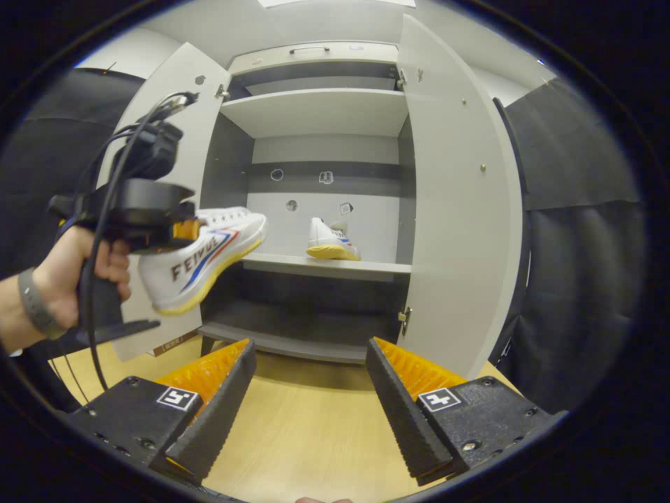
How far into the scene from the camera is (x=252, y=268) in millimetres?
690

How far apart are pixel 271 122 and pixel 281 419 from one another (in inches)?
34.21

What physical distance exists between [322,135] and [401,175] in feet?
1.016

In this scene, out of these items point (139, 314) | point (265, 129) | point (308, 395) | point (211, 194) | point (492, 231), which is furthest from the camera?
point (265, 129)

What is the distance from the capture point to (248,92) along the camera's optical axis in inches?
20.55

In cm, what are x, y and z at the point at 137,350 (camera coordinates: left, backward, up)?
(36.0, -24.7, -20.9)

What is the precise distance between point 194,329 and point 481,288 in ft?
1.838

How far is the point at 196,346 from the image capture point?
20.18 inches

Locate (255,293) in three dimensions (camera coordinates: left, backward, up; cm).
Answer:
(26.2, -69.8, -15.8)

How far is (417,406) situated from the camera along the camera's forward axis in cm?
6.9

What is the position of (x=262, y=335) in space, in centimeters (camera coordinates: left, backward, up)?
(16.0, -45.3, -21.7)

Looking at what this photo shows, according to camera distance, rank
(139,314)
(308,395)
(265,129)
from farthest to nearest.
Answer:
(265,129) → (308,395) → (139,314)

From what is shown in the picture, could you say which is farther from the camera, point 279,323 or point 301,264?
point 279,323

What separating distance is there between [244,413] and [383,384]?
1.293ft

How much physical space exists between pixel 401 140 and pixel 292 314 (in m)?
0.662

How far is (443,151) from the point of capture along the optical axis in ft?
0.802

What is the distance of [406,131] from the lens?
0.493 m

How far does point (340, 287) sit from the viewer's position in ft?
2.177

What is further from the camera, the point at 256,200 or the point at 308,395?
the point at 256,200

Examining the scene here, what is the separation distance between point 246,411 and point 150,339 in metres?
0.255

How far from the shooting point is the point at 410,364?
112 mm

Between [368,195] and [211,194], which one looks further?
[368,195]

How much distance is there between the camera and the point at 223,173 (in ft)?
1.745
